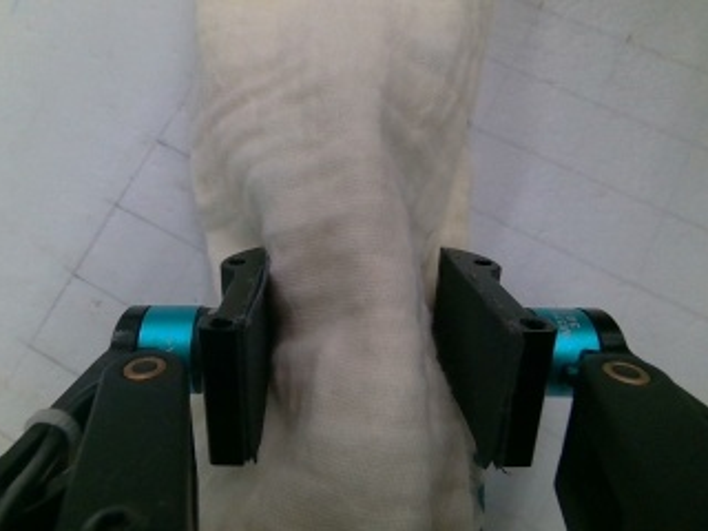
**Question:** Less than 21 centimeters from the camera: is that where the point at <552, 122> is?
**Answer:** yes

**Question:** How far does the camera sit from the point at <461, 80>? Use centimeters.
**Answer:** 10.4 centimeters

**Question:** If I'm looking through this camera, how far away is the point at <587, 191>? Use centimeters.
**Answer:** 12.2 centimeters

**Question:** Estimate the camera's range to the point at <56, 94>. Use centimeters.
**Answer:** 12.2 centimeters

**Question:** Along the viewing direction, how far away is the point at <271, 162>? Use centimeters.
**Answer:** 8.7 centimeters

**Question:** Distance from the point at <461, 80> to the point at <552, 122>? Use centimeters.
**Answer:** 3.5 centimeters

